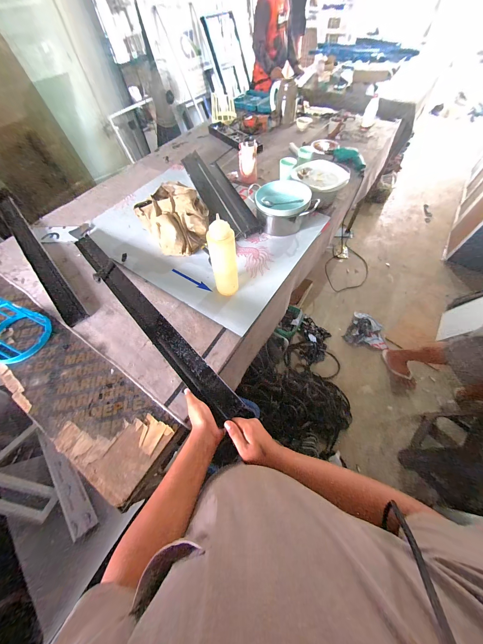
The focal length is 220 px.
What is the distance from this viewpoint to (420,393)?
1361mm

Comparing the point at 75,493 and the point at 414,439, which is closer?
the point at 75,493

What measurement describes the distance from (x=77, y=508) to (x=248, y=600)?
97.5cm

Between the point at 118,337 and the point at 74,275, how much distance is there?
0.385 meters

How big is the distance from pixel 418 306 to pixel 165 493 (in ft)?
6.735

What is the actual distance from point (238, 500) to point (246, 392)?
98.0 cm

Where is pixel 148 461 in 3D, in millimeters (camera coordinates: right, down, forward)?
(-230, 347, 553)

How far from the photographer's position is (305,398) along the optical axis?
129.7 centimetres

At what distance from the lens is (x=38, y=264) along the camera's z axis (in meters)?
0.913

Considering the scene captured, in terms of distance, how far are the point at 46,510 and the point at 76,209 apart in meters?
1.319

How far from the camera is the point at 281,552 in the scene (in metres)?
0.221

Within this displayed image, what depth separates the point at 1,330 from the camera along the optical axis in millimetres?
762

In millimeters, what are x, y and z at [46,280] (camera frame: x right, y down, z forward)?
(-758, -160, 865)

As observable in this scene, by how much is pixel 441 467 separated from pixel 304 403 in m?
0.708

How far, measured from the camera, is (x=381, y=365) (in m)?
1.500

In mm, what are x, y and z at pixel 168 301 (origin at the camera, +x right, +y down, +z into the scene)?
(-259, -72, 795)

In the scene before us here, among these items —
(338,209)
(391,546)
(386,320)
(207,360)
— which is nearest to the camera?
(391,546)

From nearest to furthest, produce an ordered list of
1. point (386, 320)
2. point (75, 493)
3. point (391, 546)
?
point (391, 546) < point (75, 493) < point (386, 320)

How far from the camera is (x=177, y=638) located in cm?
17.1

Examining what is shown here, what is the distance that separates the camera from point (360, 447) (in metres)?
1.266

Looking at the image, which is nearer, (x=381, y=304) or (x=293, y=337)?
(x=293, y=337)

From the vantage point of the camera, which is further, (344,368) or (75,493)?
(344,368)

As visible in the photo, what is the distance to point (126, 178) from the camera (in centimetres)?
132.3
